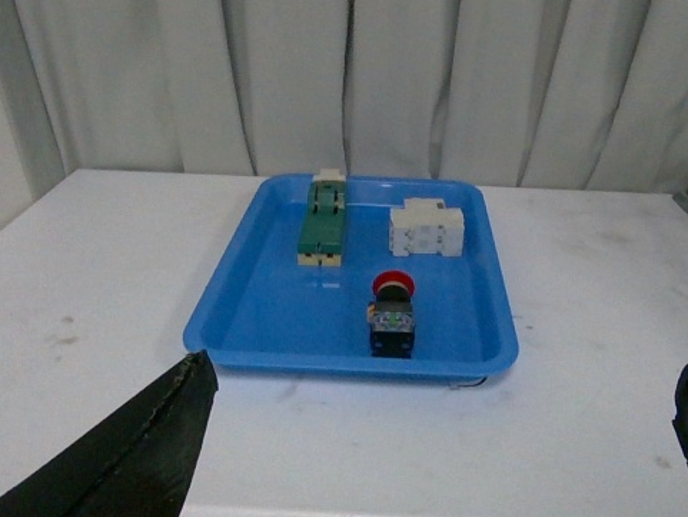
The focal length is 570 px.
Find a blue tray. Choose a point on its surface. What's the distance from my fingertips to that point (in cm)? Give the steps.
Where the fingertips would meet: pixel (434, 359), depth ≈ 10.2 cm
Blue tray: pixel (286, 302), depth ≈ 52.6 cm
Ahead = object depth - fingertip depth = 52.6 - 10.2 = 42.4 cm
Right of the fingertips ≈ -9.9 cm
Down from the fingertips ≈ 3.7 cm
Straight-line distance = √(ahead² + right² + down²) = √(42.4² + (-9.9)² + 3.7²) = 43.7 cm
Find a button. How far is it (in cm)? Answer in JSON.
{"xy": [392, 312], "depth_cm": 46.6}
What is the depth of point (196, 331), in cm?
44.0
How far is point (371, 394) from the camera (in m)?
0.44
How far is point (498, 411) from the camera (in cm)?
42.8
